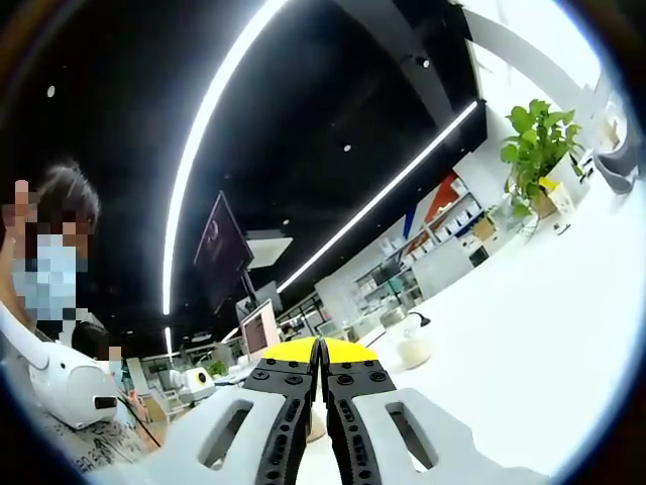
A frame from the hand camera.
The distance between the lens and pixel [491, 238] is 2.1 m.
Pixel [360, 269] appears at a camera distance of 5.4 m.
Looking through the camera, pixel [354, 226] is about 4.9 m away.
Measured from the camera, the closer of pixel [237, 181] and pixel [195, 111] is pixel [195, 111].
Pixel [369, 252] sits 5.5 m from the camera.
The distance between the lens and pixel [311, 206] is 3.7 m.
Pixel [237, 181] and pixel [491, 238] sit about 3.4 m from each other.
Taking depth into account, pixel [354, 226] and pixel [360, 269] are 1.2 m apart.
